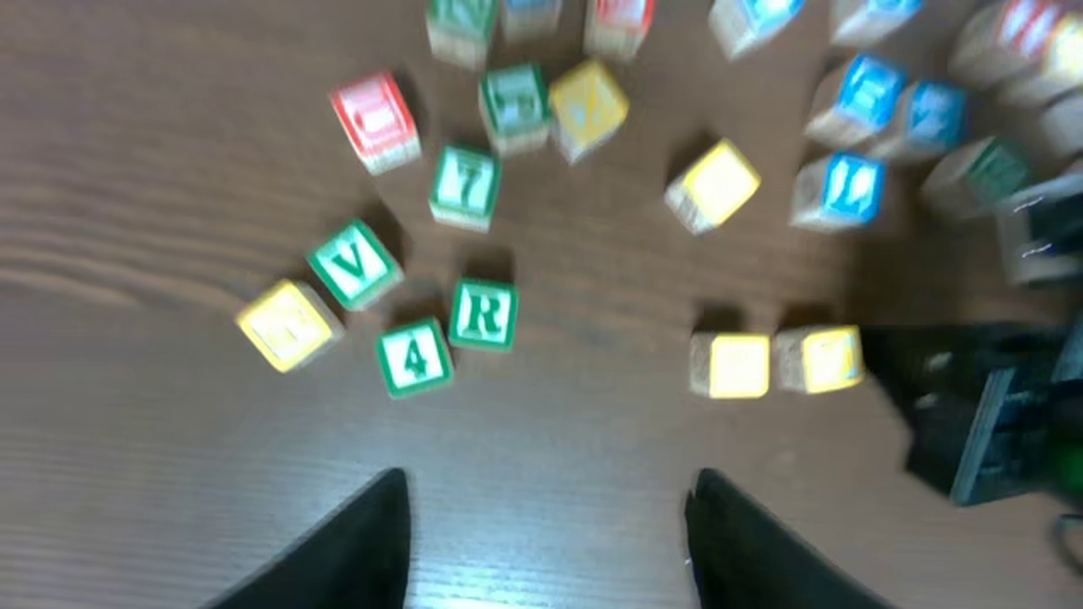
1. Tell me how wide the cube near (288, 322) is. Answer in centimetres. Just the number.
3.4
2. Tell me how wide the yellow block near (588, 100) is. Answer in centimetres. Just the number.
3.4
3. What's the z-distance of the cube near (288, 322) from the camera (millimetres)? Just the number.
250
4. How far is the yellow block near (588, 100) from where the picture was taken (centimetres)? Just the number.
27.1
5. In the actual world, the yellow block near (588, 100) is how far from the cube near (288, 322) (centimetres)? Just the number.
17.7
